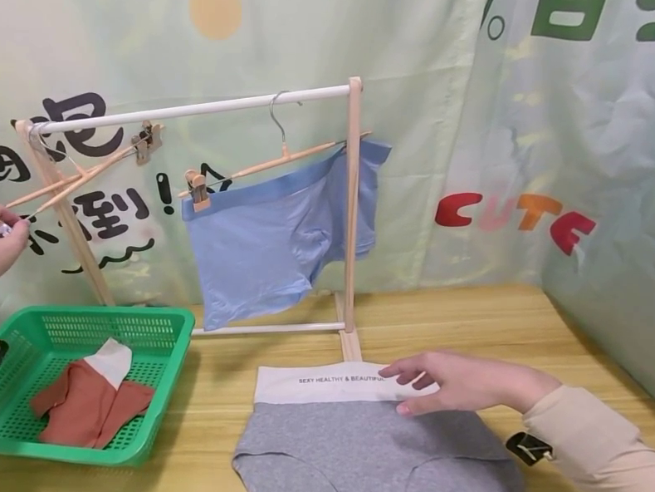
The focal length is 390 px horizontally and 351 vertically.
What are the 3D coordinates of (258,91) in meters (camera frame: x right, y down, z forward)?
(-0.093, -0.234, 0.525)

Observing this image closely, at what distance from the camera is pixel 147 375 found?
0.622m

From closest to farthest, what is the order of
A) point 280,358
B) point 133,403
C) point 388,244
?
point 133,403
point 280,358
point 388,244

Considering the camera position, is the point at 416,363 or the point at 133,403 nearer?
the point at 416,363

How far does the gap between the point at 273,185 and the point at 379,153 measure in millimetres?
183

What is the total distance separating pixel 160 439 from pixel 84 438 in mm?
109

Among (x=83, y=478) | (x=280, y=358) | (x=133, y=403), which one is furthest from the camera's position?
(x=280, y=358)

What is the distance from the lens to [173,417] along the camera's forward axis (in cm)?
56.6

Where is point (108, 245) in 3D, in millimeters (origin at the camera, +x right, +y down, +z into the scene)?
(-409, -1, 671)

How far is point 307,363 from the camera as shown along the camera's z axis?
0.659 m

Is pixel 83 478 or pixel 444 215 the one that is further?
pixel 444 215

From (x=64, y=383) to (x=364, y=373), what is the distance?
49.3 centimetres

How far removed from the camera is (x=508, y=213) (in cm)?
73.2

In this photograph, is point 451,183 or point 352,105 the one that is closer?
point 352,105

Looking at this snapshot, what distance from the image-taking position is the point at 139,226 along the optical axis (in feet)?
2.182

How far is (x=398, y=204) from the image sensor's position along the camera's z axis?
683 mm

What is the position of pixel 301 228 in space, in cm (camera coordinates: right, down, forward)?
(-4.0, -3.0, 59.0)

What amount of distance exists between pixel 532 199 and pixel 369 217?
260 millimetres

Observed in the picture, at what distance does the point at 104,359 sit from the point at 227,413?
24.7 cm

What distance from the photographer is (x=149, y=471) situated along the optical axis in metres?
0.491

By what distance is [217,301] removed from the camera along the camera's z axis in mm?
513

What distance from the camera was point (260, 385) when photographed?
613 millimetres

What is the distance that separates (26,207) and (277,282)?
39.7cm
